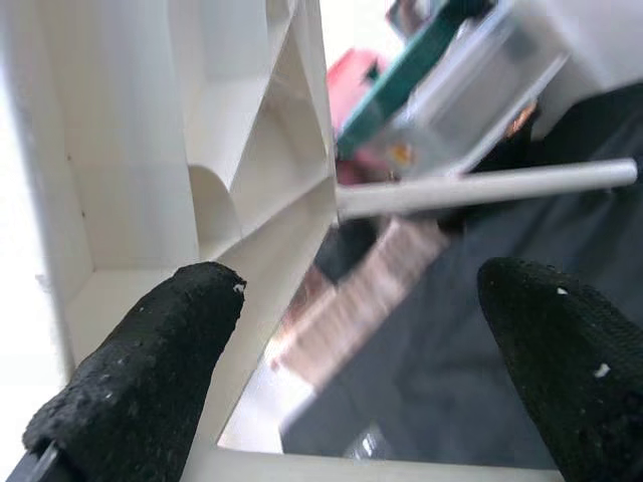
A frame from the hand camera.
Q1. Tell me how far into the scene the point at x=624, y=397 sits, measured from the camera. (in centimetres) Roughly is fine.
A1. approx. 6 centimetres

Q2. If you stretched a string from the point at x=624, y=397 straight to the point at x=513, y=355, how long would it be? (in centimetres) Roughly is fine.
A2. approx. 3 centimetres

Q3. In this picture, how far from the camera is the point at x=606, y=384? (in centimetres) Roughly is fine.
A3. approx. 6 centimetres

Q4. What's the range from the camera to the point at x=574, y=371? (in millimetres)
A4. approx. 67 millimetres

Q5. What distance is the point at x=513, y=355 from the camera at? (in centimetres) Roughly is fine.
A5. approx. 9 centimetres

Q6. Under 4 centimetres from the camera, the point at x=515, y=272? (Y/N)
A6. N

